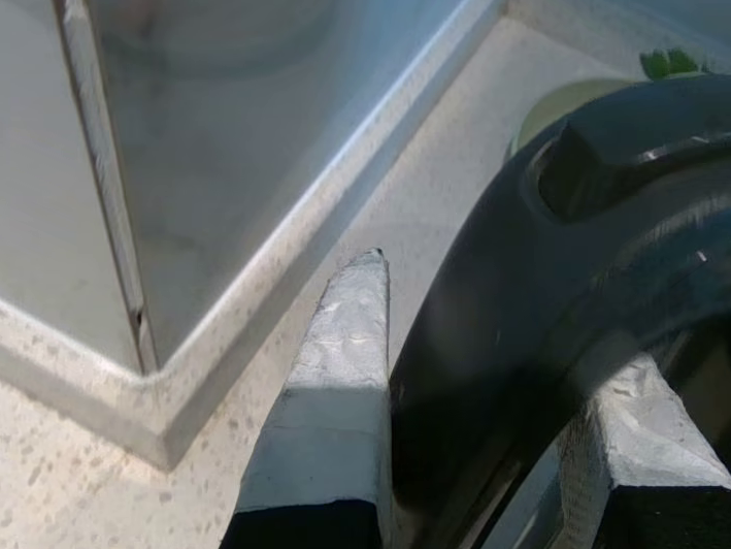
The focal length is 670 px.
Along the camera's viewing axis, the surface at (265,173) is 26.6 centimeters out.
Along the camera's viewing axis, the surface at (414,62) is 39.8 centimeters out.
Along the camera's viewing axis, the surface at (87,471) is 27.6 centimeters out.
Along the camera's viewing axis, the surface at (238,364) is 30.2 centimeters out.
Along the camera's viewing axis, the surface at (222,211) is 24.4 centimeters out.
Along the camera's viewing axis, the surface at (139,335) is 23.8 centimeters out.
